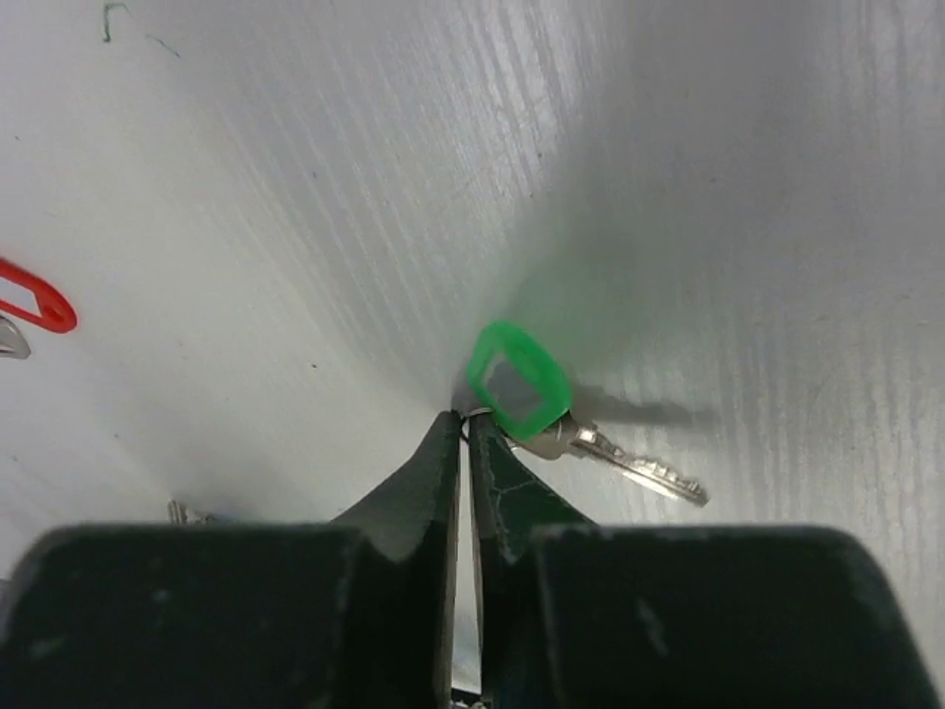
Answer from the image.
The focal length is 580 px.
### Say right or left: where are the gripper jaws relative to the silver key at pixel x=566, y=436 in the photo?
left

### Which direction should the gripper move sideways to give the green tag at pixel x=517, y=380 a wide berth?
left

